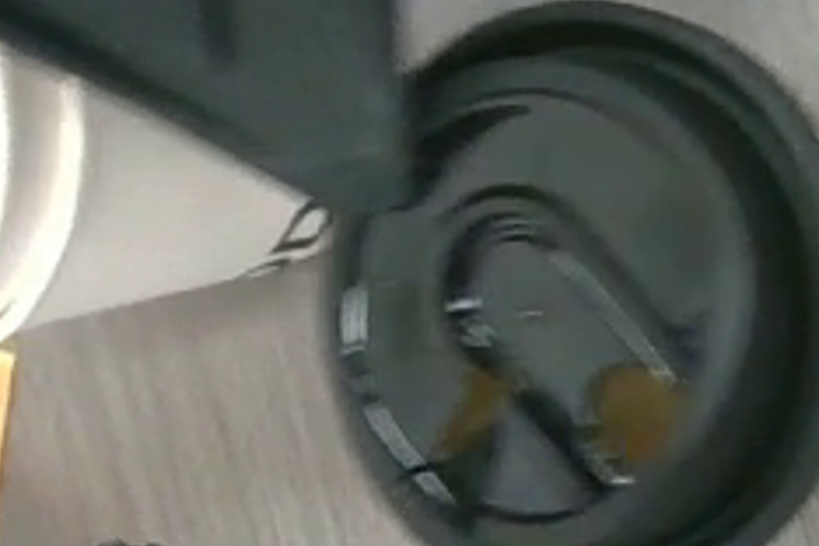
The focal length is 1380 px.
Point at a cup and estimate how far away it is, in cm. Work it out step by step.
Pixel: (645, 299)
Edge pixels: (410, 526), (785, 92)
Span in the image = sqrt((785 - 410)**2 + (526 - 92)**2) = 574 px
True span ~ 8.3 cm
Distance from the camera = focal length * true span / span in the image = 1380 * 8.3 / 574 = 20.0 cm
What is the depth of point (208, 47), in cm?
16.9
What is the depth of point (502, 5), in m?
0.33
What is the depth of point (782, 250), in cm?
18.1
